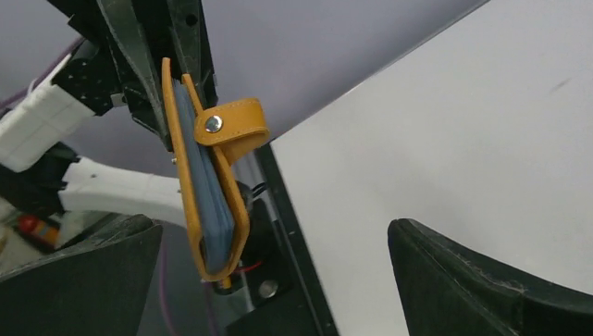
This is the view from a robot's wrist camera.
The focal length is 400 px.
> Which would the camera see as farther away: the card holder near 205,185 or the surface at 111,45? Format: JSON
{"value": "surface at 111,45"}
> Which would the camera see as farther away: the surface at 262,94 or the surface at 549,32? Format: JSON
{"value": "surface at 262,94"}
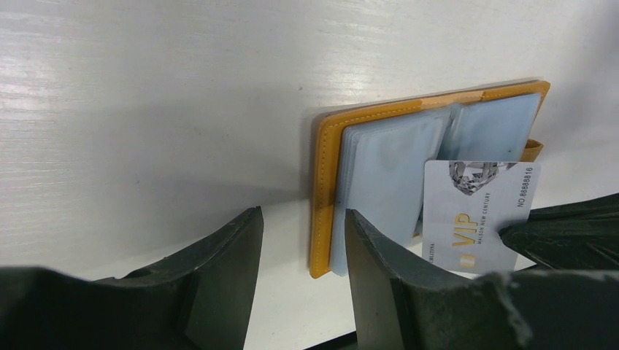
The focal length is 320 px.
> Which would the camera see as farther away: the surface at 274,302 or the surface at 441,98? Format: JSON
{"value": "surface at 274,302"}
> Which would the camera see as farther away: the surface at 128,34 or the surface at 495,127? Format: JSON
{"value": "surface at 495,127"}
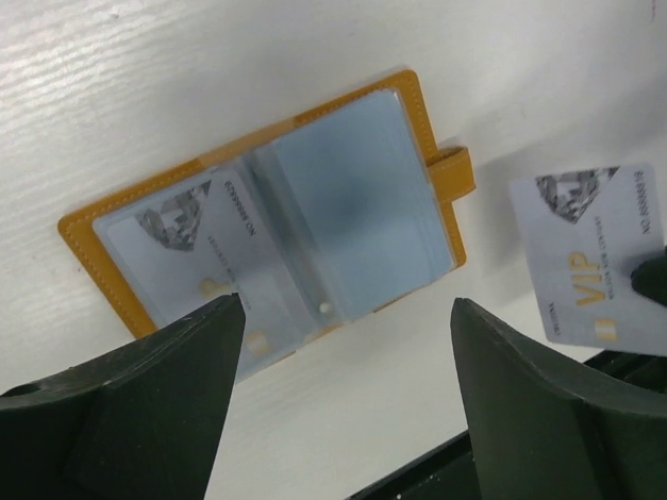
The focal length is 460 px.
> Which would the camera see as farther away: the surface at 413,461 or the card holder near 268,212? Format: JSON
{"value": "surface at 413,461"}
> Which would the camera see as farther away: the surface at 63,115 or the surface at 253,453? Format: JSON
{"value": "surface at 253,453"}
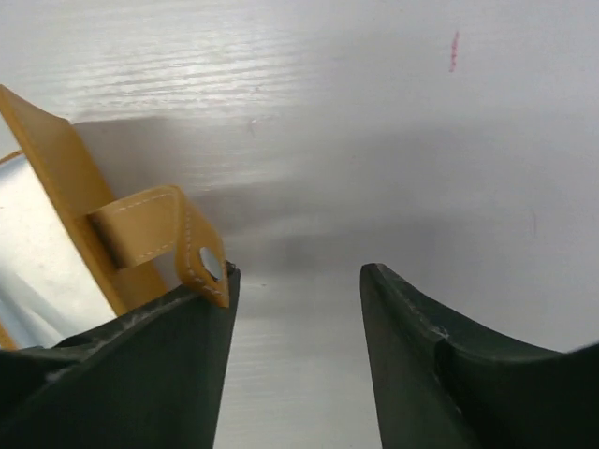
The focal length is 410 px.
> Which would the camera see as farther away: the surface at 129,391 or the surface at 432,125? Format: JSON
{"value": "surface at 432,125"}
